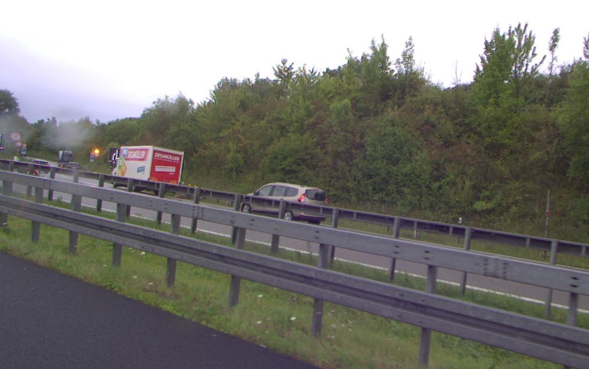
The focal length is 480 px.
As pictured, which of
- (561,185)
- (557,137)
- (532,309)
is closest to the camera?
(532,309)

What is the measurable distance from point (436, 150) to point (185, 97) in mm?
39331

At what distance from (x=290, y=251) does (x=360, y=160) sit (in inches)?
874

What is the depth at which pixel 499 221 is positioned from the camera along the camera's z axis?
25.0 m

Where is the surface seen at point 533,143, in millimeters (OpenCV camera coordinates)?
(15163, -2549, 29048)

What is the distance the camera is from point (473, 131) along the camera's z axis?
3266 cm

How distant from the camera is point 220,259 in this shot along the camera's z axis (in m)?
6.08

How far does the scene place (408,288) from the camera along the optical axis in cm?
792

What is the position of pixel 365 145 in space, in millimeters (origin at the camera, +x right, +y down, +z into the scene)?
(5065, -2670, 33894)

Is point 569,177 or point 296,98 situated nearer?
point 569,177

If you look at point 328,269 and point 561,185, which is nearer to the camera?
point 328,269

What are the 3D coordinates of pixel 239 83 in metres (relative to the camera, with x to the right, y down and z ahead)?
(-6.66, -12.15, 62.41)

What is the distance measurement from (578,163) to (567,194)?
2.58 metres

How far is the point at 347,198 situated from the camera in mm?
32791

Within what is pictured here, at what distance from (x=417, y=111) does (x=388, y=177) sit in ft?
20.4

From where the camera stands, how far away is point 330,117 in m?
41.1

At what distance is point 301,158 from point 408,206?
35.9ft

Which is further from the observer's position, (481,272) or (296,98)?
(296,98)

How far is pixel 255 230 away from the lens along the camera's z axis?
592cm

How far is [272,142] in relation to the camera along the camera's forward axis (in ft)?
145

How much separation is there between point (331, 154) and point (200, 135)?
22.5 m

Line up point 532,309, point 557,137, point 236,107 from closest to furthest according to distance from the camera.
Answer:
point 532,309 < point 557,137 < point 236,107

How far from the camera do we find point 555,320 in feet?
21.2
